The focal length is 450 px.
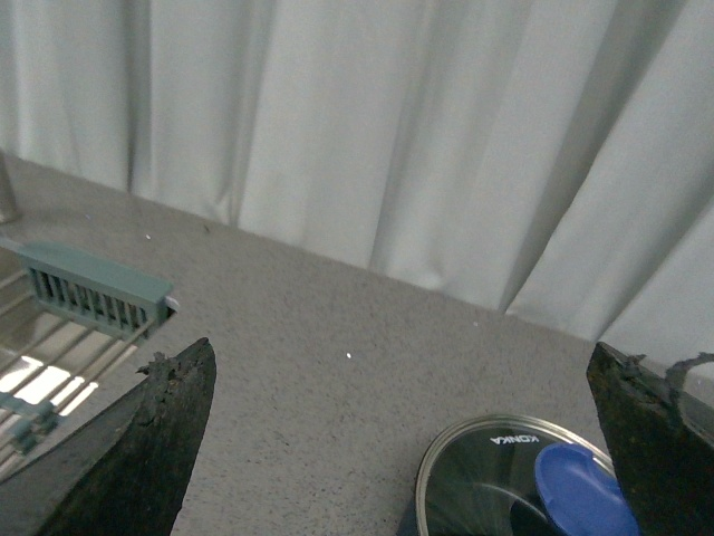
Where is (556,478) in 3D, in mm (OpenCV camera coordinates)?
(116, 118, 256)

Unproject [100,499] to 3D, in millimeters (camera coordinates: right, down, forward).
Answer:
(-36, 32, 63)

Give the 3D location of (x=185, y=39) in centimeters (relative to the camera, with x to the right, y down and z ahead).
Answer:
(-20.3, -28.1, 52.6)

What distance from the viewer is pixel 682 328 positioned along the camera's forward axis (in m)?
0.543

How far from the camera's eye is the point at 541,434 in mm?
331

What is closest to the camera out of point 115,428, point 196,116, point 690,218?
point 115,428

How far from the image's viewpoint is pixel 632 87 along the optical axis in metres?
0.430

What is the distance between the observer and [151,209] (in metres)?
0.659

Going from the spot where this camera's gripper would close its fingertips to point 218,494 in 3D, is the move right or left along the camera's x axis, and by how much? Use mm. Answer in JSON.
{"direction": "left", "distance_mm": 115}

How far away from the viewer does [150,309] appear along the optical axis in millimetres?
508

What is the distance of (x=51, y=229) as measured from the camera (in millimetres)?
583

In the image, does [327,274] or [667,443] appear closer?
[667,443]

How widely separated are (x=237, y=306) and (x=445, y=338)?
251 millimetres

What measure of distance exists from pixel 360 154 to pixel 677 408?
495 millimetres

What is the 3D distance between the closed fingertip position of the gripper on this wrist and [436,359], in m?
0.420

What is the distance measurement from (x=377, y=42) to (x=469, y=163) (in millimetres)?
166

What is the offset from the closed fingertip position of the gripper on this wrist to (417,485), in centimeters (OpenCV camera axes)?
(2.9, 11.5, 17.9)

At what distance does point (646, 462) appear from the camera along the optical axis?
8.1 cm

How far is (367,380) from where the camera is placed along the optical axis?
46.1 centimetres

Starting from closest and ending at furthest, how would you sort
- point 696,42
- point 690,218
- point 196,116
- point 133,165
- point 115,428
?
point 115,428, point 696,42, point 690,218, point 196,116, point 133,165

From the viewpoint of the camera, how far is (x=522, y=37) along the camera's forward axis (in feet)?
1.411

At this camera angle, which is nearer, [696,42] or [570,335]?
[696,42]

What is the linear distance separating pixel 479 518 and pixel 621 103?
0.411 m

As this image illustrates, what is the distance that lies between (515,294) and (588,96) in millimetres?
250

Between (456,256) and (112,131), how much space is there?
52.1 centimetres

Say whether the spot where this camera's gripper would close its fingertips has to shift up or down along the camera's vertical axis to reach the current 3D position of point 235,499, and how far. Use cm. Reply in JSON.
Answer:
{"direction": "down", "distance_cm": 15.2}

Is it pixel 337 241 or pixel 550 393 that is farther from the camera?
pixel 337 241
